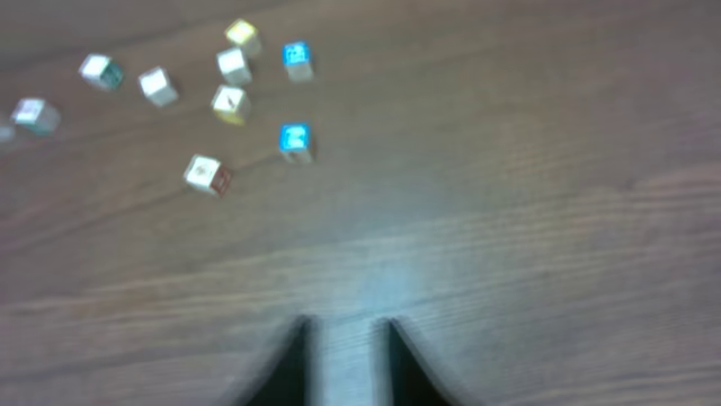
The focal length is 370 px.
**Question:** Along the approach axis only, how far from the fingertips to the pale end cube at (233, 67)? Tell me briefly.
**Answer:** I'd say 403mm.

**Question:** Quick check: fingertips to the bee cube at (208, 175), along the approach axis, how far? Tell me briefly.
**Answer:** Roughly 294mm.

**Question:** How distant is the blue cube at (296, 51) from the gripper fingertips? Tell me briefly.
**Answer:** I estimate 414mm.

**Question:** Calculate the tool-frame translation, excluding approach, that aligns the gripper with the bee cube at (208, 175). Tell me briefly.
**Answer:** Shift 161mm to the left and 65mm down.

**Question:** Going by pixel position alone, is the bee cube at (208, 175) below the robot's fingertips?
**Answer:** No.

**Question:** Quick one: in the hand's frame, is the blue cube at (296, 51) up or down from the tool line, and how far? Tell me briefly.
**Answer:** It's 53mm up in the gripper's frame.

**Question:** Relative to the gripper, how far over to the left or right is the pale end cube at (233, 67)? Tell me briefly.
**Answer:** It's 155mm to the left.

